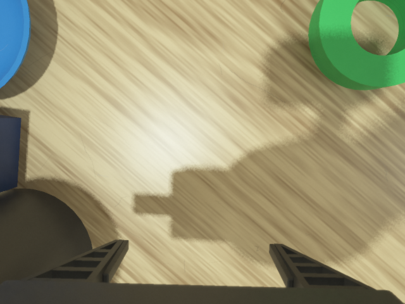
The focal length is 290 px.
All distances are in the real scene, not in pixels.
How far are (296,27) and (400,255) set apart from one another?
0.142 m

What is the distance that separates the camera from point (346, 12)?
0.138m

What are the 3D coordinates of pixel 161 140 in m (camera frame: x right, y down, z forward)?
(-0.024, -0.007, 0.172)

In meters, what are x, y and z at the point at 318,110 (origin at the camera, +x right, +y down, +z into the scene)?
(0.065, -0.023, 0.162)

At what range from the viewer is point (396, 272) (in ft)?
0.556

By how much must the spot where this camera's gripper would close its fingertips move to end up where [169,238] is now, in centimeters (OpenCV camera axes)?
(-1.9, 0.9, 4.2)

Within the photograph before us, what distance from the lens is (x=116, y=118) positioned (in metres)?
0.172

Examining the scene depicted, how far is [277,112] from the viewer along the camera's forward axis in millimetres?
164

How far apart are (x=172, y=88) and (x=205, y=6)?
48 mm

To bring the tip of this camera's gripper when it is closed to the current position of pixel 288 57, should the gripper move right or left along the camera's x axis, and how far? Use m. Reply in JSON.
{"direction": "right", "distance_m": 0.049}

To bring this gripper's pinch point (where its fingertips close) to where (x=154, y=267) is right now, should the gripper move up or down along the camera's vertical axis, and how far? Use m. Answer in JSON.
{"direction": "down", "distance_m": 0.028}

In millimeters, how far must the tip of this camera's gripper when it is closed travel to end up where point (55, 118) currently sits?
115

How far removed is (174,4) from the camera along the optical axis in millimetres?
162

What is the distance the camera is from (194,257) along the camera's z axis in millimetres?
179

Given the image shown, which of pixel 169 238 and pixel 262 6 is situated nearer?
pixel 262 6

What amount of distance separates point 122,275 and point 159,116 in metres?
0.103

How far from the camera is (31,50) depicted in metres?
0.172

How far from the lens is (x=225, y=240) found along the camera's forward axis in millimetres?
176

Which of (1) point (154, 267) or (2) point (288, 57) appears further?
(1) point (154, 267)

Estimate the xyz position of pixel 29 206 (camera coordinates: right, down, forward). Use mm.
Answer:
(-95, 30, 159)

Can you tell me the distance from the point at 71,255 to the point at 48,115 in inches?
3.29

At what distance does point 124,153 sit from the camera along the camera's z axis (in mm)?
175

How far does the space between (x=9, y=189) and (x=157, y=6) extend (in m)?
0.139

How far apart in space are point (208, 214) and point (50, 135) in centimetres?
10.7
